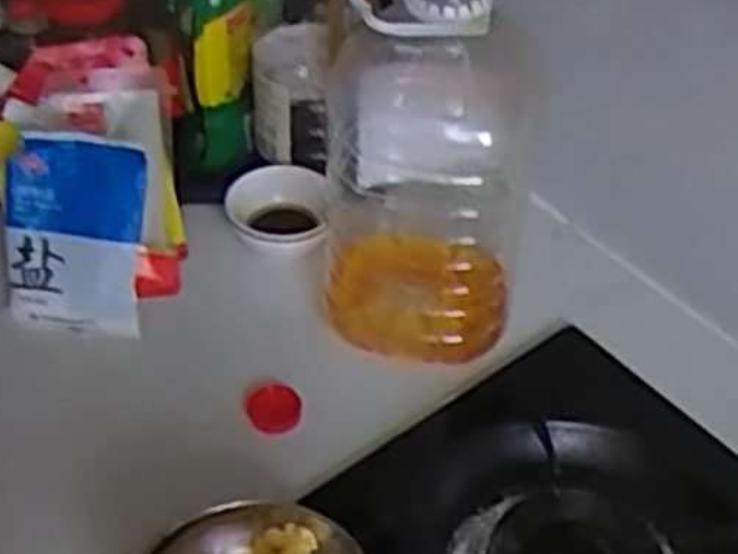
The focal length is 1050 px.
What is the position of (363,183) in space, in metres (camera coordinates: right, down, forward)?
(-0.005, -0.076, 0.857)

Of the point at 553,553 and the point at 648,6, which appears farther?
the point at 648,6

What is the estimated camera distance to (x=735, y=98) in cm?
100.4

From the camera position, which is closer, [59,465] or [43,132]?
[43,132]

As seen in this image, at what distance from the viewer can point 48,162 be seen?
88.0cm

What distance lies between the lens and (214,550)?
27.16 inches

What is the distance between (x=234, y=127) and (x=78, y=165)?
0.189m

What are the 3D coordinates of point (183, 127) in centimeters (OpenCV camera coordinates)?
(-18.0, -14.5, 103.2)

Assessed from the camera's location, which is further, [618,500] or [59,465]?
[59,465]

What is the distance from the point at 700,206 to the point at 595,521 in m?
0.437

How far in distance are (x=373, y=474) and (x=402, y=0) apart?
34.0 centimetres

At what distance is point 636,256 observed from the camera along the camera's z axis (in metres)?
1.056

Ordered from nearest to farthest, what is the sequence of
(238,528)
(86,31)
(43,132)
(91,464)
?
(238,528), (43,132), (86,31), (91,464)

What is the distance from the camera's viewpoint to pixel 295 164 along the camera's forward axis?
991mm

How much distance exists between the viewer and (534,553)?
2.304ft

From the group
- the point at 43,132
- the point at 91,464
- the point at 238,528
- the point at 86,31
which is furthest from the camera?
the point at 91,464

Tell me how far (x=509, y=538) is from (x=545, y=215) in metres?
0.386

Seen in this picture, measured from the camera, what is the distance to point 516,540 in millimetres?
703

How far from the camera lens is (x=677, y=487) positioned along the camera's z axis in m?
0.731

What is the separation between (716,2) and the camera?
0.954 m

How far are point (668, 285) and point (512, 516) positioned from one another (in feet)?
1.375

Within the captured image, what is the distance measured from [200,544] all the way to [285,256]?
0.309 meters

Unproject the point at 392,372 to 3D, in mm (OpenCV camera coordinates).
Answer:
(26, 103, 1134)
